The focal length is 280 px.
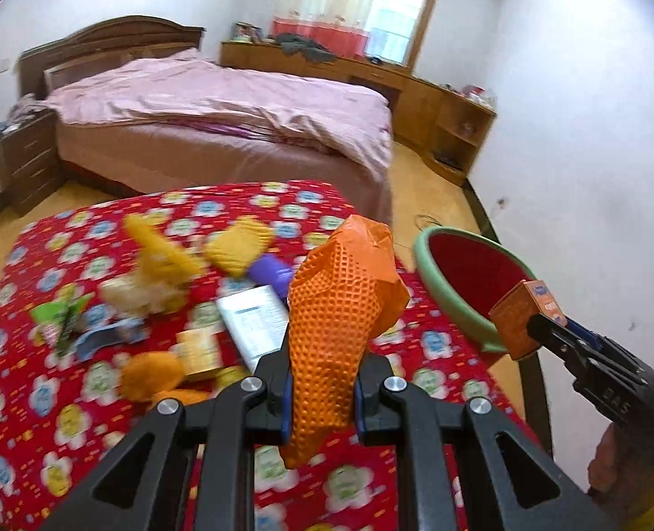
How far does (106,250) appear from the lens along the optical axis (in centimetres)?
26.3

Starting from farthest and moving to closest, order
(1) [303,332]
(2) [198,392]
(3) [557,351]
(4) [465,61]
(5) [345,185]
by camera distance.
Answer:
(4) [465,61] > (5) [345,185] > (2) [198,392] > (3) [557,351] > (1) [303,332]

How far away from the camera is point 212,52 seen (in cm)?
241.7

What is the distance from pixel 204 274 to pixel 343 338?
0.23 metres

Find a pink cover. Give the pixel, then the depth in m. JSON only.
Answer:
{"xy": [222, 109], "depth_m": 0.880}

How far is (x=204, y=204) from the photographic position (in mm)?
364

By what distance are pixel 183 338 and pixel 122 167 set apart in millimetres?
1235

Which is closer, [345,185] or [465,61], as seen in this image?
[345,185]

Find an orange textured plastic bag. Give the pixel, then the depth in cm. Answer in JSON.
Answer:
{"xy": [339, 313], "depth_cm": 9.4}

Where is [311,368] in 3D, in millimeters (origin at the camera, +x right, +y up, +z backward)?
(-5, -34, -87)

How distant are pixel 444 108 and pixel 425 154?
53.5cm

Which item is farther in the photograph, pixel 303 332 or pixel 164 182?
pixel 164 182

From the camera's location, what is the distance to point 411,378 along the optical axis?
0.24 m

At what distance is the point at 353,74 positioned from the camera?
2530 millimetres

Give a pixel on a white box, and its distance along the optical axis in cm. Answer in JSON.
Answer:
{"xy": [253, 323], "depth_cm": 22.7}

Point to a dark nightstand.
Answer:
[27,160]

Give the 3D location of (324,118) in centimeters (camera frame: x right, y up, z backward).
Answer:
(-0.8, 48.1, -82.7)

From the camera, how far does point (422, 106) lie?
8.083ft

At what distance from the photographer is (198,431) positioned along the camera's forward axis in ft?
0.20

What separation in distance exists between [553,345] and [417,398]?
0.452ft

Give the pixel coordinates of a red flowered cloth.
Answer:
[81,404]

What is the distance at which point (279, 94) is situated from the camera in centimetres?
124.5
